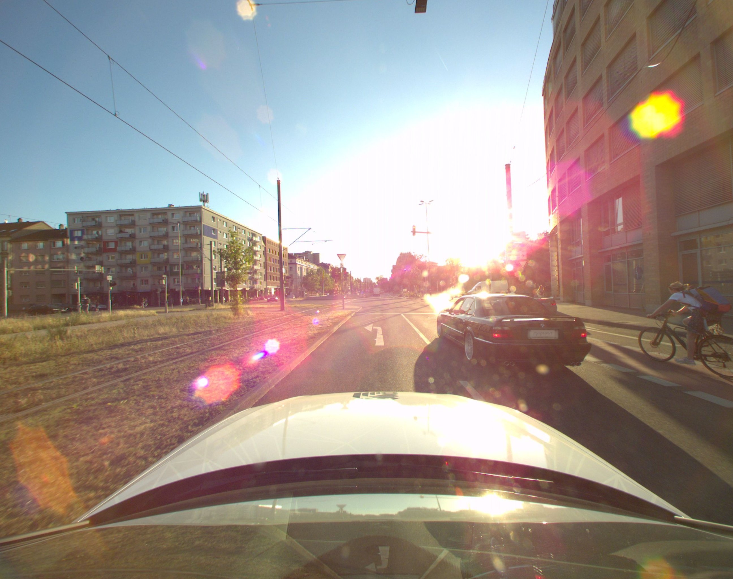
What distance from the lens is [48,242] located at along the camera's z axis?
199 ft

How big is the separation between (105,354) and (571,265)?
28971mm

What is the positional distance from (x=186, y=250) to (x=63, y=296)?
31657mm

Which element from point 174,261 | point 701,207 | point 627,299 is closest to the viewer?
point 701,207

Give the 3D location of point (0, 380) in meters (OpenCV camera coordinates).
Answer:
(-7.19, 1.77, 5.32)

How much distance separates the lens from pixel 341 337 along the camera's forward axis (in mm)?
8800

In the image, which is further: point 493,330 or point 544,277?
point 544,277

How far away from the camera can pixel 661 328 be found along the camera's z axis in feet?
17.9

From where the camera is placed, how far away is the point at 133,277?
58.9 m

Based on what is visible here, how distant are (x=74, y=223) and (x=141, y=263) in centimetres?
1831

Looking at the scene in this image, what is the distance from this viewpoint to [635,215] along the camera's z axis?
48.7 feet

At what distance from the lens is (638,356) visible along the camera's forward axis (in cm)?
589

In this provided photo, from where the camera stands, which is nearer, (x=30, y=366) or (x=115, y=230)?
(x=30, y=366)

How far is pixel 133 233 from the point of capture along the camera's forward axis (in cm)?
5952

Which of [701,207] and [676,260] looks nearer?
[701,207]

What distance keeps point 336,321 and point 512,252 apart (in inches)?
650

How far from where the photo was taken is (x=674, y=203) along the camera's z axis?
12579 mm

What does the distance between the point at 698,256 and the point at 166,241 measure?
75.5 m

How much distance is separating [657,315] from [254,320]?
1628 cm

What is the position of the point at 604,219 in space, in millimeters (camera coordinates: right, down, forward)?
(15132, -4361, 17828)

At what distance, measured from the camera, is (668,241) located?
12.6 m

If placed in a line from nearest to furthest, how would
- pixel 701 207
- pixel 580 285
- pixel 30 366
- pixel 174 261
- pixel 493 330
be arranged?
1. pixel 493 330
2. pixel 30 366
3. pixel 701 207
4. pixel 580 285
5. pixel 174 261

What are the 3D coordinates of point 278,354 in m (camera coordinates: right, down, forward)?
(-2.09, 1.48, 6.18)
